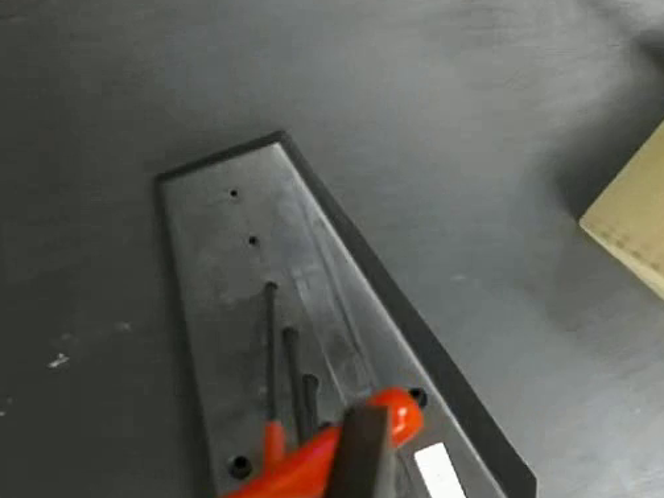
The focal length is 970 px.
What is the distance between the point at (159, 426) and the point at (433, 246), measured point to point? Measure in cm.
roughly 14.2 centimetres

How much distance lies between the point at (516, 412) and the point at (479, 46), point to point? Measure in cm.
roughly 16.4 centimetres

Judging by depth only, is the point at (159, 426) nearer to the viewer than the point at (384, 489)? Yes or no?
no

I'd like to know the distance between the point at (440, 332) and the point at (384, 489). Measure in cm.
roughly 28.6 centimetres

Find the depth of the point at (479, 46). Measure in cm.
roughly 40.0 centimetres

